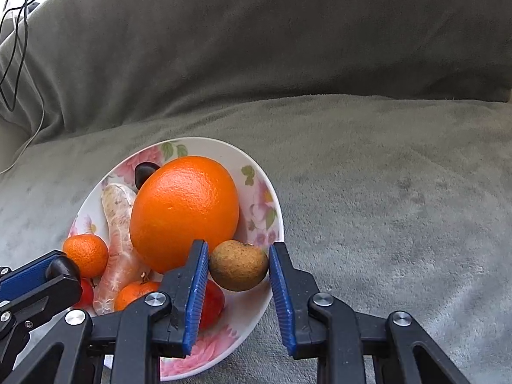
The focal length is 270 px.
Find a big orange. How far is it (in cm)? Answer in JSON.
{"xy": [186, 202], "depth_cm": 13.5}
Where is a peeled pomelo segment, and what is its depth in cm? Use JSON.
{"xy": [124, 266], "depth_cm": 16.3}
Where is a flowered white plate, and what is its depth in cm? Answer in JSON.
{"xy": [260, 227], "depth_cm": 15.6}
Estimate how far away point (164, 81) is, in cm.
28.1
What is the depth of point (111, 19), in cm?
21.5
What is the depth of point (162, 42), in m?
0.24
